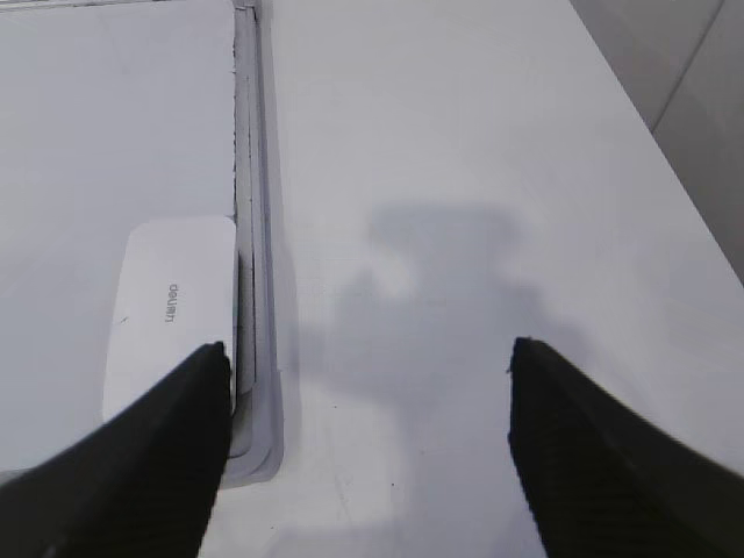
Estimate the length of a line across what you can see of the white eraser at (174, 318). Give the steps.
Actual size ≈ 6.2 cm
Edges: (114, 316), (234, 320)
Size in the image = √((234 − 114)² + (320 − 316)²) = 120 px
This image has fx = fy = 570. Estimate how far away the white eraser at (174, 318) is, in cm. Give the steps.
Distance from the camera = focal length × actual size / size in the image = 570 × 6.2 / 120 = 29.4 cm
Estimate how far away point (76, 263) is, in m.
0.36
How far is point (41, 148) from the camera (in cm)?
41.8
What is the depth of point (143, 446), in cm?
8.0
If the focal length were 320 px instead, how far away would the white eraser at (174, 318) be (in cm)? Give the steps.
Distance from the camera = focal length × actual size / size in the image = 320 × 6.2 / 120 = 16.5 cm
